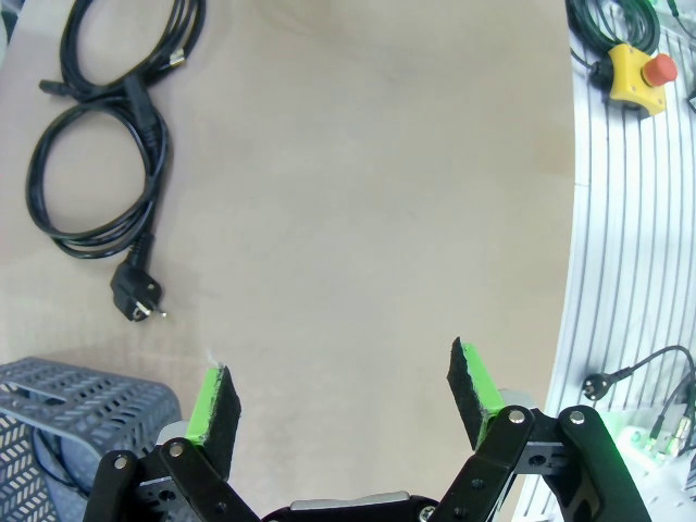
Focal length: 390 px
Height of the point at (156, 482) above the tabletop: 21.1 cm
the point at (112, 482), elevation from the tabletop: 21.7 cm
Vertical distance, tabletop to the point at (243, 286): 0.0 cm
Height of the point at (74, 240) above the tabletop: 2.0 cm
